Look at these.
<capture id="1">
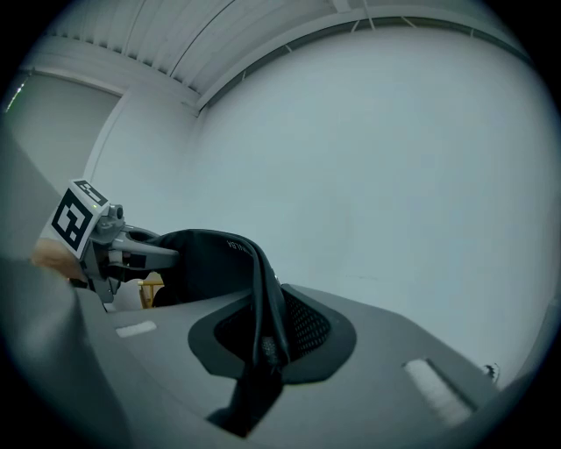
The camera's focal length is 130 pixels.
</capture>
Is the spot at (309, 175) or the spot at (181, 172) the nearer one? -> The spot at (309, 175)
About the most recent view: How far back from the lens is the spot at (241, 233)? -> Around 61.6 centimeters
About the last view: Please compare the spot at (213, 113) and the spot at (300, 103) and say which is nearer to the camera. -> The spot at (300, 103)
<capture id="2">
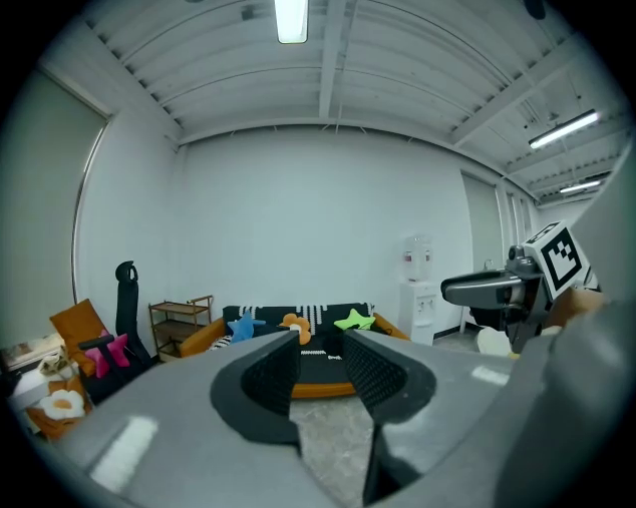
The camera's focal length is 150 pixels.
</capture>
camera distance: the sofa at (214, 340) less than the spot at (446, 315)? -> Yes
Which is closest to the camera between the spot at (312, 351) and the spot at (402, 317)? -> The spot at (312, 351)
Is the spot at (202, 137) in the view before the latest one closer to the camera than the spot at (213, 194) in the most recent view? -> Yes
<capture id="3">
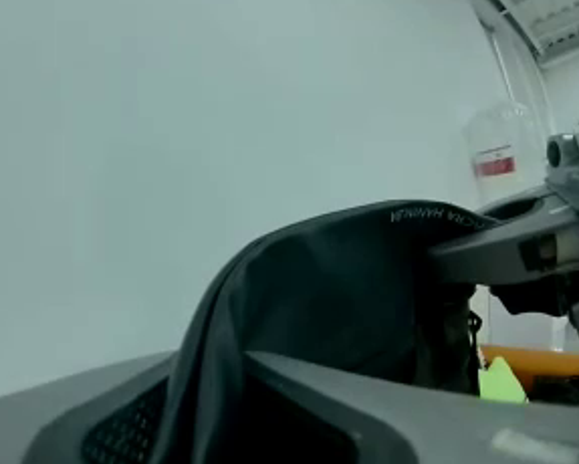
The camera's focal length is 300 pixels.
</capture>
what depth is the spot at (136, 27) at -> Around 41.4 centimeters
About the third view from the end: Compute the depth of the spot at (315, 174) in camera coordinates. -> Around 45.5 centimeters
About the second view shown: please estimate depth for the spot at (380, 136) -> Around 155.2 centimeters
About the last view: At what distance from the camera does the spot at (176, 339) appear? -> Around 44.1 centimeters
